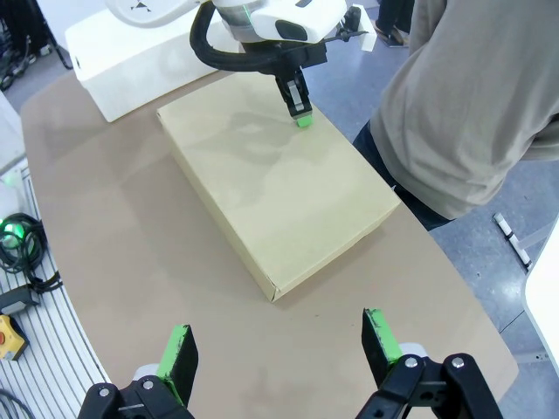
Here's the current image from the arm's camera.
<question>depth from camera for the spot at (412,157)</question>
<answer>The camera is 62.5 centimeters from the spot at (412,157).</answer>
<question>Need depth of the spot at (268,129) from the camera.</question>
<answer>About 46.2 centimeters.</answer>
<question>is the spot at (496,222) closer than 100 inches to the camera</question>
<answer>yep</answer>
